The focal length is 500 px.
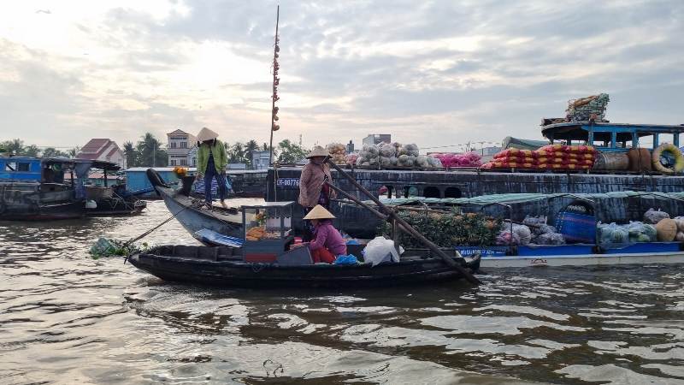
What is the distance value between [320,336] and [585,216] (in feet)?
27.3

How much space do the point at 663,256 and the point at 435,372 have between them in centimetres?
932

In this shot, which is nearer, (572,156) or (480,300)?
(480,300)

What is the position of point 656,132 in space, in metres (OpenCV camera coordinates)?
(10.32, -1.98, 16.28)

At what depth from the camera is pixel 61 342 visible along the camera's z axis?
256 inches

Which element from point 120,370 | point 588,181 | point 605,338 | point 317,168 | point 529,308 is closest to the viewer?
point 120,370

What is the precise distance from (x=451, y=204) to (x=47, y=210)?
19.5 metres

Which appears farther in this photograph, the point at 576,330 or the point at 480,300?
the point at 480,300

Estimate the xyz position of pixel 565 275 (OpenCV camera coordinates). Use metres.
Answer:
(4.80, 1.77, 10.65)

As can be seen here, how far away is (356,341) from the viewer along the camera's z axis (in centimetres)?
650

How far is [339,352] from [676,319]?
17.0 feet

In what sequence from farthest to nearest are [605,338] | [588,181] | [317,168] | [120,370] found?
[588,181] → [317,168] → [605,338] → [120,370]

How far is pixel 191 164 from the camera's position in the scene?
2494 inches

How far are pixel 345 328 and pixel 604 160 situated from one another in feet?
40.5

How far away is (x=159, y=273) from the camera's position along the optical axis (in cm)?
968

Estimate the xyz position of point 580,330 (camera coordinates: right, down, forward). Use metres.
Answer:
(3.33, 1.92, 6.90)

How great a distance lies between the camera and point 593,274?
10742 mm

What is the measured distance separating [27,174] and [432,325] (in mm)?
26127

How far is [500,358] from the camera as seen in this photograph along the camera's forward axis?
5.89 meters

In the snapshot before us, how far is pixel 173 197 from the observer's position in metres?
13.3

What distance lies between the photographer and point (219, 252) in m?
10.6

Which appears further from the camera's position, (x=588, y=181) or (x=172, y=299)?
(x=588, y=181)

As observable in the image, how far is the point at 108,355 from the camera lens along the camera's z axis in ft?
19.8
